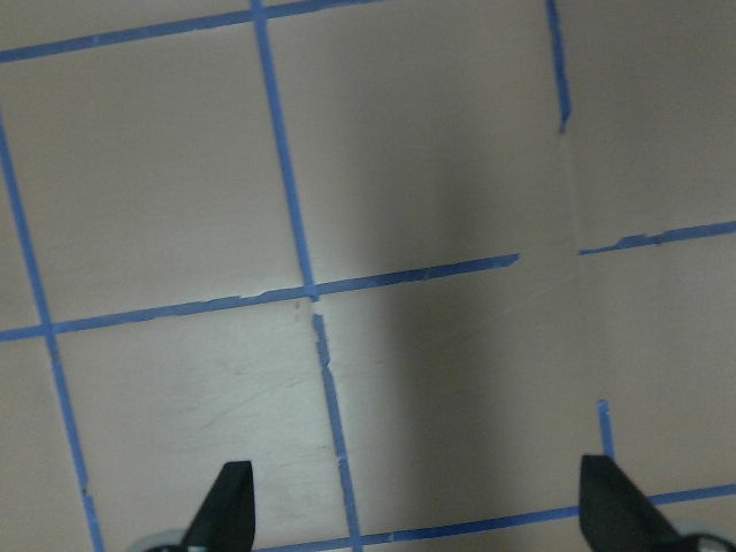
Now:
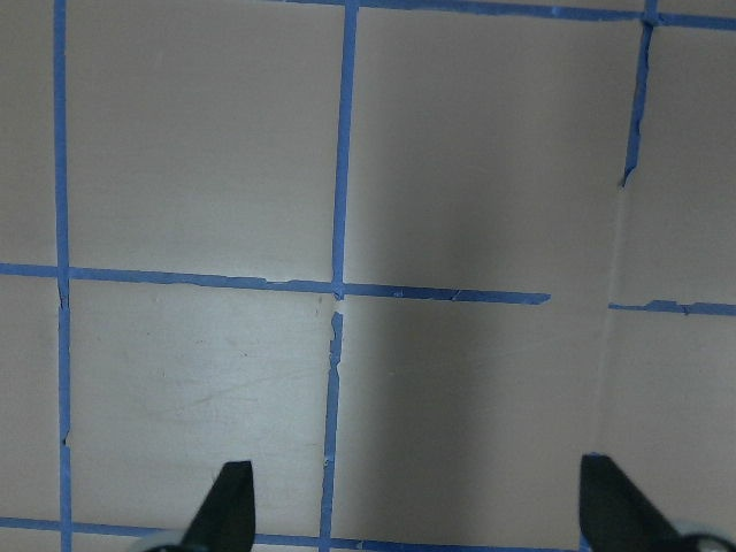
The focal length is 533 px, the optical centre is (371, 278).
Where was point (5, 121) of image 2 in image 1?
out of view
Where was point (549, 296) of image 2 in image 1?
[518, 255]
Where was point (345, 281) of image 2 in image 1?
[316, 282]
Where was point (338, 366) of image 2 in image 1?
[329, 365]
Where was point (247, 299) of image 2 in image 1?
[227, 319]
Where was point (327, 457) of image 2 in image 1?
[339, 457]
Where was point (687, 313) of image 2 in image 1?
[658, 243]
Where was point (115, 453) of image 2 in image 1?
[135, 493]
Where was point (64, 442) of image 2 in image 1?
[85, 491]
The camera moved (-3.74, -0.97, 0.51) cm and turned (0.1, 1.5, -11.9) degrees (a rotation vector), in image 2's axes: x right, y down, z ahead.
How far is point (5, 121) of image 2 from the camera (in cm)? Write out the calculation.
Same point in image 1: out of view, so can't triangulate
Depth ≈ 45.0 cm
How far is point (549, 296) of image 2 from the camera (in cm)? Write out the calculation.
Same point in image 1: (518, 255)
Lens distortion: small
Corrected for the turn = (518, 255) rotated by (-0.1, -1.5, 11.9) degrees = (505, 285)
Shift in x = 505 - 549 = -44 px
Pixels from centre = 505 - 371 = 134 px
Depth = (focal length · move right - pixels from centre · move ahead) / shift = (533 · (-3.74) - 134 · 0.51) / (-44) = (-1993.42 - 68.34) / (-44) = -2061.76 / (-44) = 46.9 cm
